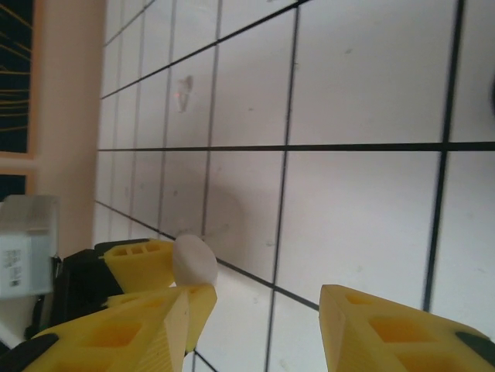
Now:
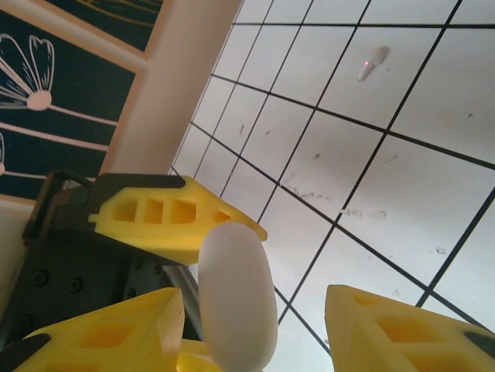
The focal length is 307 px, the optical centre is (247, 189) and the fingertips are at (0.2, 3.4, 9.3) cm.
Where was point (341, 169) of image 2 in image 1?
[192, 198]
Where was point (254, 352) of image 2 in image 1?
out of view
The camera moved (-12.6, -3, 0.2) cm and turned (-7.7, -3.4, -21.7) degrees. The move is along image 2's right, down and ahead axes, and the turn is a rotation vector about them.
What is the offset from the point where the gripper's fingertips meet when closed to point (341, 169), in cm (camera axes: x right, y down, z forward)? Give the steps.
In image 1: (192, 198)
Lens distortion: small
With the camera's turn undone = (192, 198) rotated by (7.7, 3.4, 21.7) degrees = (218, 140)
Parallax in x = 218 − 341 = -123 px
Pixels from centre = 218 − 247 = -29 px
Depth = (focal length × move right − pixels from centre × move ahead) / parallax = (307 × (-12.6) − (-29) × 0.2) / (-123) = (-3868.2 − (-5.8)) / (-123) = -3862.4 / (-123) = 31.4 cm
Right of the camera = (x − centre x) × depth / focal length = (341 − 247) × 31.4 / 307 = 9.6 cm
Down from the camera = (y − centre y) × depth / focal length = (169 − 189) × 31.4 / 307 = -2.0 cm
From the fingertips = (right, down, depth) − fingertips = (9.6, -2.0, 31.4) − (0.2, 3.4, 9.3) = (9.4, -5.4, 22.1) cm
Would closing now pinch that exact spot? no
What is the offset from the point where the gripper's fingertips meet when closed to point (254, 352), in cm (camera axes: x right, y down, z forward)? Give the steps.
In image 1: out of view, so can't triangulate
Depth by eye ≈ 8.7 cm
Right of the camera = (x − centre x) × depth / focal length = (254 − 247) × 8.7 / 307 = 0.2 cm
Down from the camera = (y − centre y) × depth / focal length = (352 − 189) × 8.7 / 307 = 4.6 cm
From the fingertips = (right, down, depth) − fingertips = (0.2, 4.6, 8.7) − (0.2, 3.4, 9.3) = (0.0, 1.2, -0.6) cm
Would closing now pinch that exact spot? yes
